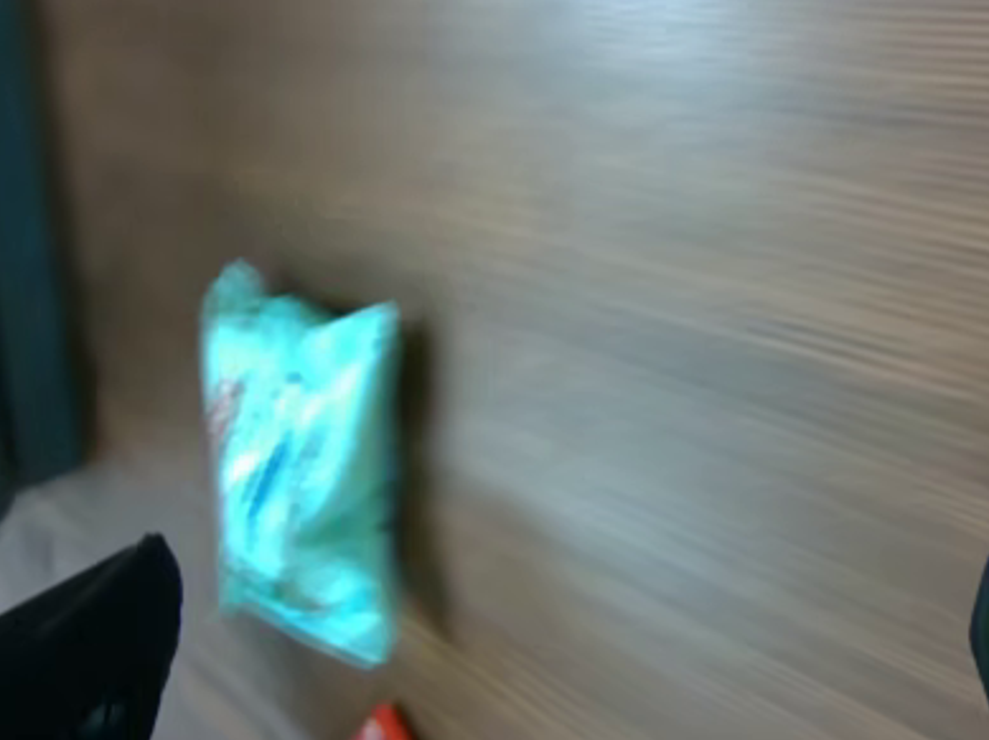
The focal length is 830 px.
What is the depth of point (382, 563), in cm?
26.2
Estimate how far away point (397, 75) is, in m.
0.23
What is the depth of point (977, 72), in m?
0.15
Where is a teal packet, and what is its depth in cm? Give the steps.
Pixel: (298, 367)
Endpoints: (297, 636), (300, 303)
Size in pixels = √((300 − 297)² + (636 − 303)²) = 333 px
Real size ≈ 10.7 cm
Depth = focal length × real size / size in pixels = 830 × 10.7 / 333 = 26.7 cm
